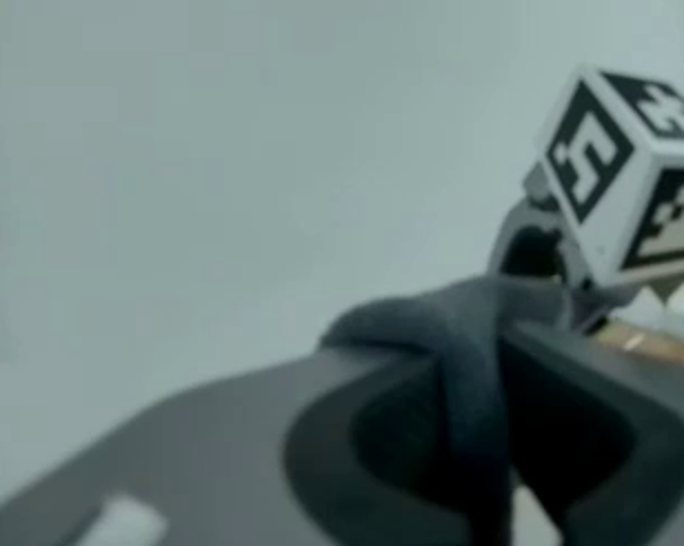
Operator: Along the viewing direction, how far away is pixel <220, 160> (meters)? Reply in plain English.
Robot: The camera is separated from pixel <220, 160> by 0.386 m.
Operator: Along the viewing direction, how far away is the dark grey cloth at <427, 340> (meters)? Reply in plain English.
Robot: The camera is separated from the dark grey cloth at <427, 340> by 0.092 m.
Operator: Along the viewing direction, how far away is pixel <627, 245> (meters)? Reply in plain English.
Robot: The camera is separated from pixel <627, 245> by 0.095 m.
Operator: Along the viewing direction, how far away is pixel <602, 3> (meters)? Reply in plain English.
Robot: The camera is separated from pixel <602, 3> by 0.447 m.
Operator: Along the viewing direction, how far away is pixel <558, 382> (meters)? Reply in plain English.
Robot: The camera is separated from pixel <558, 382> by 0.072 m.
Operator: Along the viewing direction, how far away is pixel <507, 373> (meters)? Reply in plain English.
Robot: The camera is separated from pixel <507, 373> by 0.096 m.
